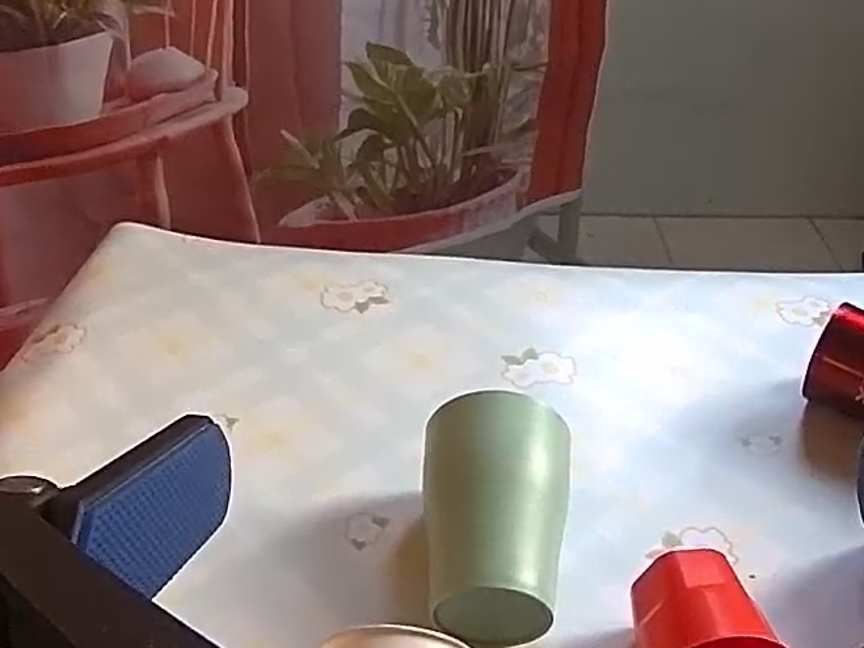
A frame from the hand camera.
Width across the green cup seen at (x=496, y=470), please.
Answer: 6.0 cm
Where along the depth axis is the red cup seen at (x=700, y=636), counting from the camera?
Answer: 34.0 cm
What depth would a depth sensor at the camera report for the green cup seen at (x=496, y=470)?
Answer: 41.2 cm
